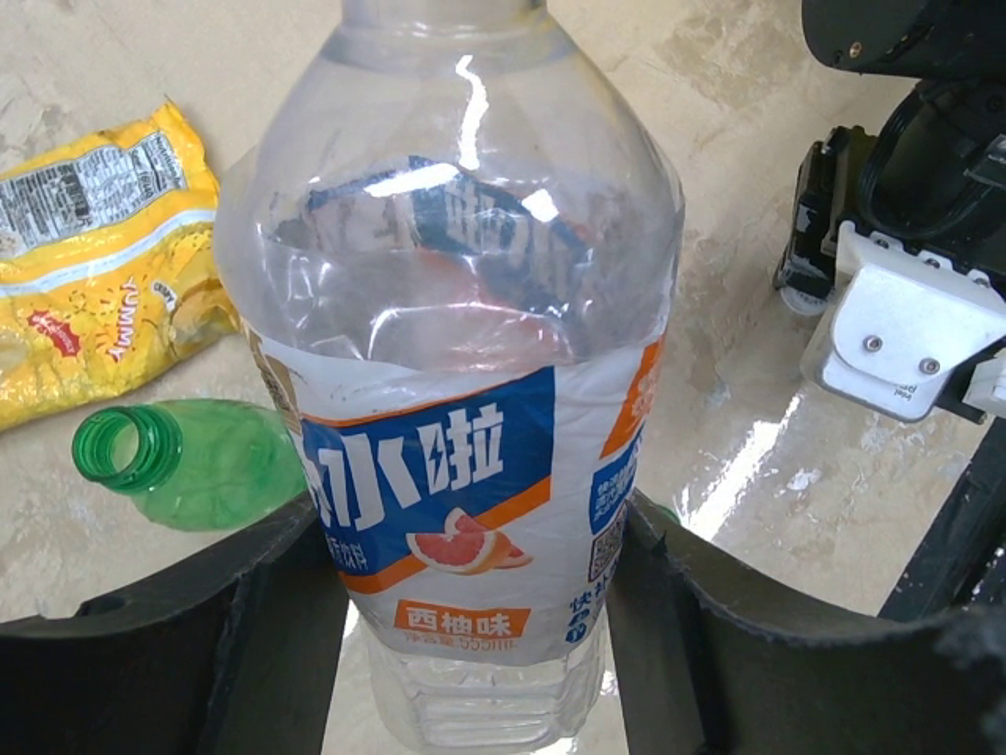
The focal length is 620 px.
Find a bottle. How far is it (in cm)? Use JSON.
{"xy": [200, 464], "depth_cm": 23.1}
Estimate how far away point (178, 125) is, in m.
0.385
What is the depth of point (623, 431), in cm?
8.8
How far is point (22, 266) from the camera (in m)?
0.360
